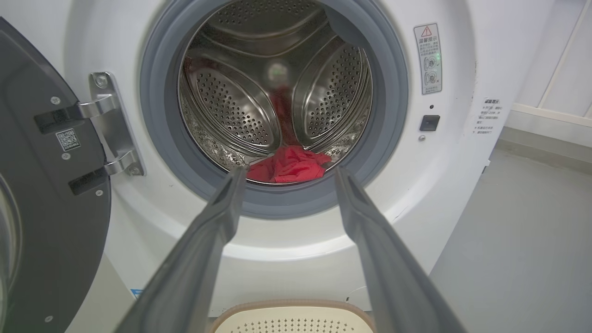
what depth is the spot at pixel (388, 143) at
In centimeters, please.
Its depth is about 31.7 centimeters.

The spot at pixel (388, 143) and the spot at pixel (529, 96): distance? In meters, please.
Roughly 1.671 meters.

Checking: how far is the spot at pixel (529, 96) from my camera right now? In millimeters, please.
Somewhere near 1312 millimeters.

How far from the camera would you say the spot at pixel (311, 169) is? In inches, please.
Estimated at 17.0 inches.

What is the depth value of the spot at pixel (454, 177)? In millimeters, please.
It's about 330 millimeters away.

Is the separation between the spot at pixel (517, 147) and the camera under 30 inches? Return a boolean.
false

